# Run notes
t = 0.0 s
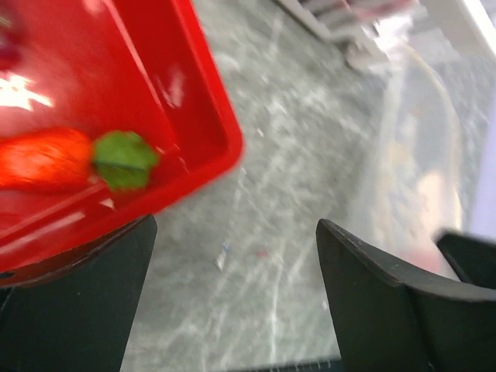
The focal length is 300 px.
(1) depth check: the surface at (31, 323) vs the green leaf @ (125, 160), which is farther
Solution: the green leaf @ (125, 160)
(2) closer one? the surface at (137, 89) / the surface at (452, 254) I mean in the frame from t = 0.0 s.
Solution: the surface at (452, 254)
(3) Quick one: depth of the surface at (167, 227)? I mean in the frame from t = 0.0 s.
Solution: 270 mm
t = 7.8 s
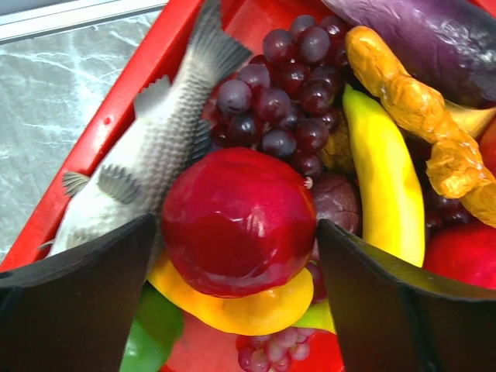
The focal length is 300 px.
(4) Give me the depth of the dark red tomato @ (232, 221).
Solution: 120 mm
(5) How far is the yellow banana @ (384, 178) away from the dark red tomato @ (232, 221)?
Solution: 97 mm
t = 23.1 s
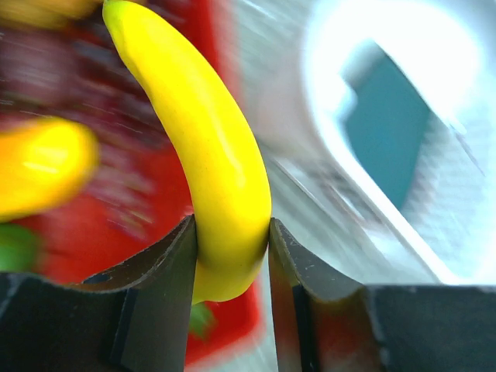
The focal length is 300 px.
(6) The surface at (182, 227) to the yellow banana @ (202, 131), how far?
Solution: 40 mm
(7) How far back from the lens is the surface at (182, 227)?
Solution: 125 mm
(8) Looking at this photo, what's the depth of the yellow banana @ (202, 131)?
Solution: 121 mm
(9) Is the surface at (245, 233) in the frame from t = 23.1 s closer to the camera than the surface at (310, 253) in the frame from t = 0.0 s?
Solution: yes
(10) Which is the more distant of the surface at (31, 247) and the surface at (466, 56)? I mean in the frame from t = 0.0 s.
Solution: the surface at (466, 56)
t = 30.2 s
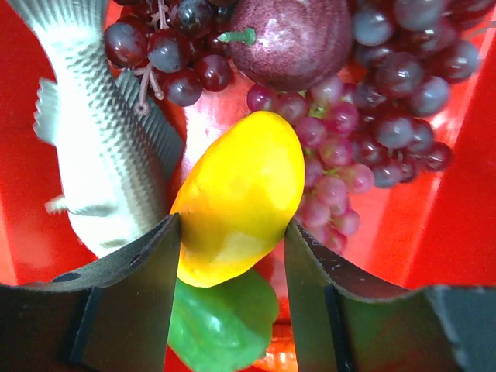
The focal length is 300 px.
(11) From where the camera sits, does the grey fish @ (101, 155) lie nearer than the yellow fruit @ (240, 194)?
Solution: no
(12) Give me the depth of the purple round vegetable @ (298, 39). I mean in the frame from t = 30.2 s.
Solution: 122 mm
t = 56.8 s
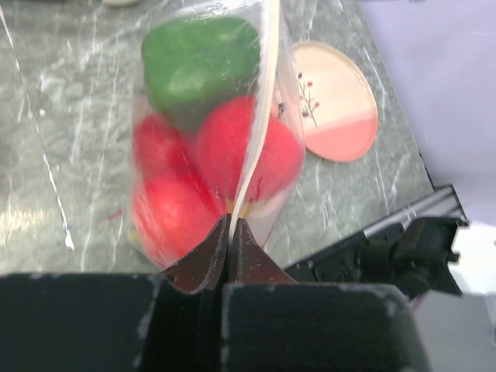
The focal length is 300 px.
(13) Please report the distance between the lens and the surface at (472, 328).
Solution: 543 mm
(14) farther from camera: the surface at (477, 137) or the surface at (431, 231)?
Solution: the surface at (477, 137)
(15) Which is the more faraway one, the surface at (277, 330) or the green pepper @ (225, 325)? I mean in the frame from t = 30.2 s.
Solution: the green pepper @ (225, 325)
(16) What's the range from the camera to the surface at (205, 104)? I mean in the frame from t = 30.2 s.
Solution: 197 mm
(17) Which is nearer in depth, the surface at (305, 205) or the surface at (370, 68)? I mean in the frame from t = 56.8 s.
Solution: the surface at (305, 205)
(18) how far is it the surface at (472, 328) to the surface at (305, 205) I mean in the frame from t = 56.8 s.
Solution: 409 mm
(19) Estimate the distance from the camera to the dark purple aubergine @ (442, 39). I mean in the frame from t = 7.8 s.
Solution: 162 mm
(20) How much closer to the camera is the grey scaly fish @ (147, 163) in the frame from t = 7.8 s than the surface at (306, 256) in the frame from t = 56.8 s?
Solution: 270 mm
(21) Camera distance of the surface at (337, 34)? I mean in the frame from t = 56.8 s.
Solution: 558 mm
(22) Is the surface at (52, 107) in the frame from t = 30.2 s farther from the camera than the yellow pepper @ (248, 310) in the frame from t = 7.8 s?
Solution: no
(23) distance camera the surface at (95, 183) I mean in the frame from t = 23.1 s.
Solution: 261 mm
